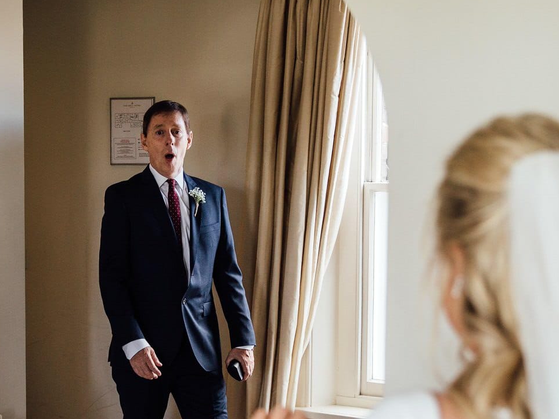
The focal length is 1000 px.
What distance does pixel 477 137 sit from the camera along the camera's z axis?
3.81ft

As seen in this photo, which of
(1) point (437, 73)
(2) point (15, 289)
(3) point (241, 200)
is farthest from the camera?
(3) point (241, 200)

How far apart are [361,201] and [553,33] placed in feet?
8.75

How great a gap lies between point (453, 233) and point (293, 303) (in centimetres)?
324

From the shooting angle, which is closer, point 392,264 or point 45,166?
point 392,264

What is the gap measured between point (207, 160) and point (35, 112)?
40.0 inches

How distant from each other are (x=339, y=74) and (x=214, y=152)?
839 mm

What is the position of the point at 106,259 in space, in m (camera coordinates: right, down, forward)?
(-0.72, 0.21, 4.17)

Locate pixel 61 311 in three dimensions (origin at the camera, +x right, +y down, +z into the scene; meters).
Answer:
(-1.14, 0.53, 5.16)

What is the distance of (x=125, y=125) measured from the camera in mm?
5067

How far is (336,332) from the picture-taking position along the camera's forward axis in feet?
15.4

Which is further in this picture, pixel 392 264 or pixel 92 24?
pixel 92 24

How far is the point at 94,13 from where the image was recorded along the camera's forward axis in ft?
16.9

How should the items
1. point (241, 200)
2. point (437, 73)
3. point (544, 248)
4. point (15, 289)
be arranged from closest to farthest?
point (544, 248) < point (437, 73) < point (15, 289) < point (241, 200)

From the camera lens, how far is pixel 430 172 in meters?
2.09

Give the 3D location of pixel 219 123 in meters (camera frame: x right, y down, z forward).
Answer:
(-0.29, -0.42, 4.89)

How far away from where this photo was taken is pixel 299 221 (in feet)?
14.3

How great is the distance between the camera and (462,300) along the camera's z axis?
1.14m

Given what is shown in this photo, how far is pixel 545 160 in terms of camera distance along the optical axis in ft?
3.63

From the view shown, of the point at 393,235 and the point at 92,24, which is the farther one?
the point at 92,24

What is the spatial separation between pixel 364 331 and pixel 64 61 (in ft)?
6.84

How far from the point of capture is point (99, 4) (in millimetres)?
5155

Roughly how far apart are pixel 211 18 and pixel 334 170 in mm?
1104
